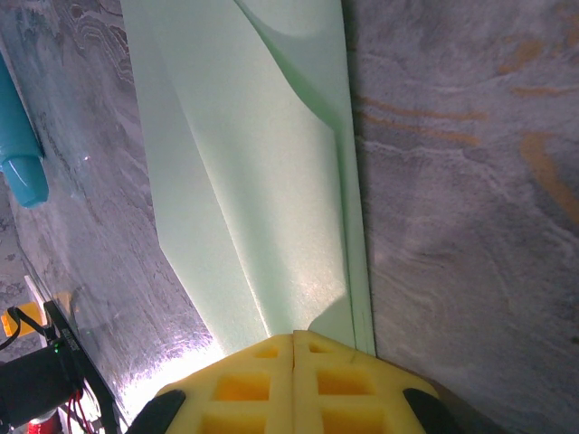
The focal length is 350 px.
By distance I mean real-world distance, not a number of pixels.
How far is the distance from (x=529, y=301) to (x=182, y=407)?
0.191ft

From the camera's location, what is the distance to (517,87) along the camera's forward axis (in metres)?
0.048

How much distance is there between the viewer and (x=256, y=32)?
77 mm

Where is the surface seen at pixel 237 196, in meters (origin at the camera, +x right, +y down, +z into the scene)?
(-0.015, -0.006, 0.097)

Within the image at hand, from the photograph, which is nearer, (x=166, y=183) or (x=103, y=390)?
(x=166, y=183)

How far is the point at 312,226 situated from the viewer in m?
0.079

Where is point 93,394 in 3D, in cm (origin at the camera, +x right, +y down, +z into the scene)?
(-18.0, 16.2, 31.9)

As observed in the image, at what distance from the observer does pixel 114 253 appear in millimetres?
200

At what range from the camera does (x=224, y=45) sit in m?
0.085

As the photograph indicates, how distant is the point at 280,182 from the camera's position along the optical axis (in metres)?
0.083

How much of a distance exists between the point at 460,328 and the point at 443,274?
0.40 inches

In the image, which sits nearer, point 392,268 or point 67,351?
point 392,268

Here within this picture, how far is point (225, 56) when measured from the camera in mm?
86

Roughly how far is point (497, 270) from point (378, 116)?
33 mm

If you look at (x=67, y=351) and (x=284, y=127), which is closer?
(x=284, y=127)

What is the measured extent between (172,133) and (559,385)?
0.116 meters

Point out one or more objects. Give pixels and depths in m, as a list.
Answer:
- stick (23, 163): 0.258 m
- folded paper (252, 180): 0.090 m

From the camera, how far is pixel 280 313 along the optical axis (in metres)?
0.096
